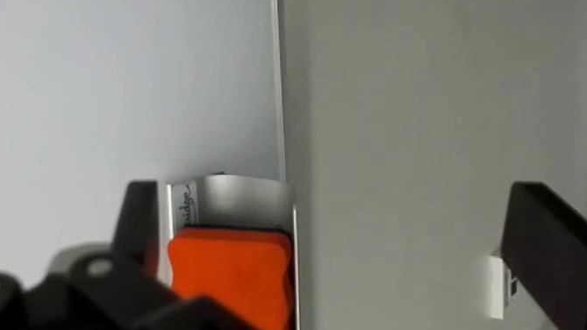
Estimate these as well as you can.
Are the camera and the tray at [242, 199] separated by more than 40 centimetres? Yes or no? -> No
What distance is there between the tray at [242, 199] and point [553, 274], in centimetres? Digits only. -> 19.5
How far away from the viewer does point [60, 239] sit, in centimetres? Digits only. -> 27.8
How far do you reckon point [60, 239] is from point [3, 8], in centimetres? Digits only. -> 10.3
Give me the range from the camera to point [474, 211]. (in centimetres) Digits only. -> 70.4
Point [376, 85] is how far from the camera, in centimetres? Digits only. -> 51.1
Point [3, 8] and point [208, 97]: which one is nearer to the camera? -> point [3, 8]
How far off is point [198, 317] from whoever took this picture, in centimetres? Digits only. -> 9.4
